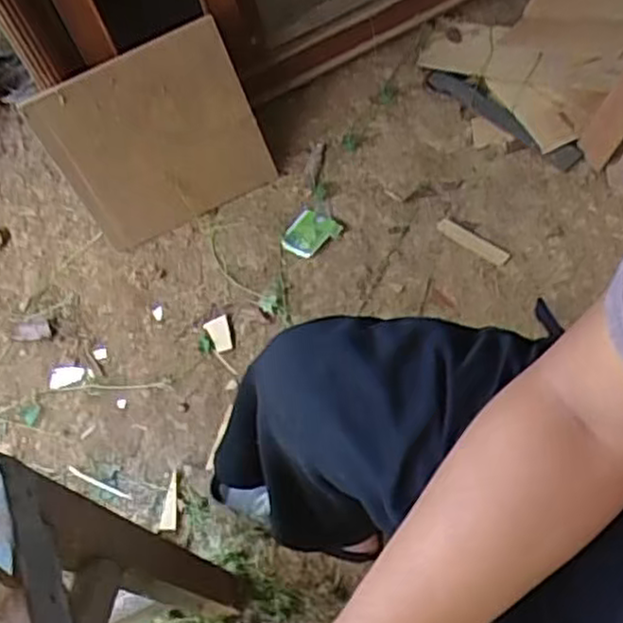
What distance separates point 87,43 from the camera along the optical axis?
1.08 metres

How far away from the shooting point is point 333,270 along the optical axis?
1.21 metres

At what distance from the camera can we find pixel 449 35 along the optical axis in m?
1.46

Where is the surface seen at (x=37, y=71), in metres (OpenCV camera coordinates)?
(-0.404, -0.354, 1.104)

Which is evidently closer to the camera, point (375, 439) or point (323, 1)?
point (375, 439)

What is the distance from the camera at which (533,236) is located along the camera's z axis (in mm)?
1226

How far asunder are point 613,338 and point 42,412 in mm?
1013

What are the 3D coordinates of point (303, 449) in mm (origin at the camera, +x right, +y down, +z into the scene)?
(-6, 112, 592)

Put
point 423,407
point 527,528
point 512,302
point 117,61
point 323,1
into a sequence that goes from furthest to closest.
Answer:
point 323,1, point 512,302, point 117,61, point 423,407, point 527,528

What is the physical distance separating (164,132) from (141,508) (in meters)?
0.58

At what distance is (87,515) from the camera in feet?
2.24

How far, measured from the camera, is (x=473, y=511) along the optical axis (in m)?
0.44

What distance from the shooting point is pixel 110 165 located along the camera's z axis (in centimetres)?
117.3

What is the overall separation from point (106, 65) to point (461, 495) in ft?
2.78

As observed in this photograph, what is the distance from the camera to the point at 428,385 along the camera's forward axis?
54.0 centimetres

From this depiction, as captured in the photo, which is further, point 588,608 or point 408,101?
point 408,101

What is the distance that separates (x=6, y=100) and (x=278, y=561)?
1.02 metres

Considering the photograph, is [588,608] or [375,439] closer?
[588,608]

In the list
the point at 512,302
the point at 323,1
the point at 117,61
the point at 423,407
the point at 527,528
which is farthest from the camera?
the point at 323,1

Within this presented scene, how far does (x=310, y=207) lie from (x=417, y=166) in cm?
20.6

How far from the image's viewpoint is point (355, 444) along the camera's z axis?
1.782ft

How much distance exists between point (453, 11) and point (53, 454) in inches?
43.14

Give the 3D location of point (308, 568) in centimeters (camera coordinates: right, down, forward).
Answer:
(-0.4, 36.4, 103.2)
